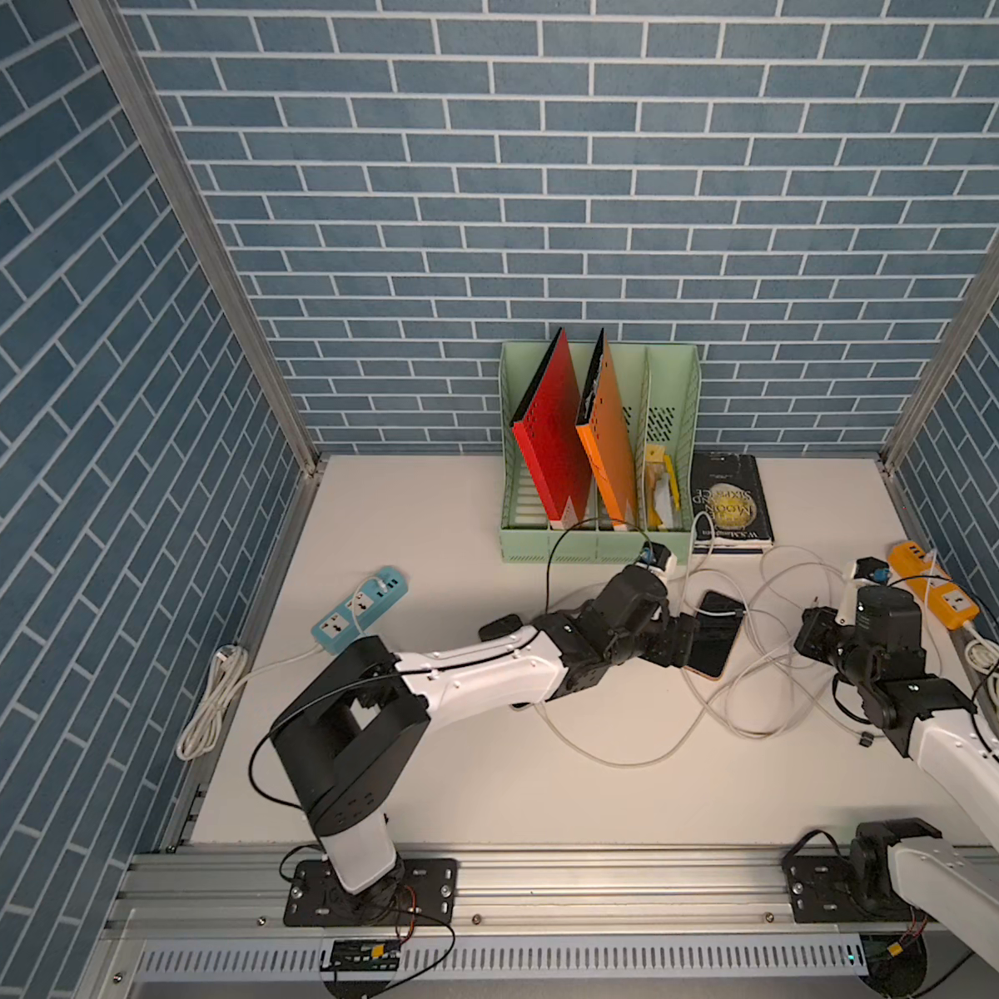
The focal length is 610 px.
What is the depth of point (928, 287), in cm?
99.5
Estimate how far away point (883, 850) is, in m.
0.651
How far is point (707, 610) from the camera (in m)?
0.999
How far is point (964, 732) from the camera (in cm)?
56.1
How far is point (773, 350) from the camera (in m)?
1.081
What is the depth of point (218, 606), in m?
0.967
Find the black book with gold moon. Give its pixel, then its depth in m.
(726, 488), 1.151 m
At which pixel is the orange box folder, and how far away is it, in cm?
(603, 429), 89.3 cm
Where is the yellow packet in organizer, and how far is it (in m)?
(662, 492), 1.118 m
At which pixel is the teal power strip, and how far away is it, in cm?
(336, 628), 95.5 cm
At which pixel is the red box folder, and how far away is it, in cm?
(549, 432), 86.0 cm
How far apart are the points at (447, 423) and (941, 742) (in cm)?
96.5
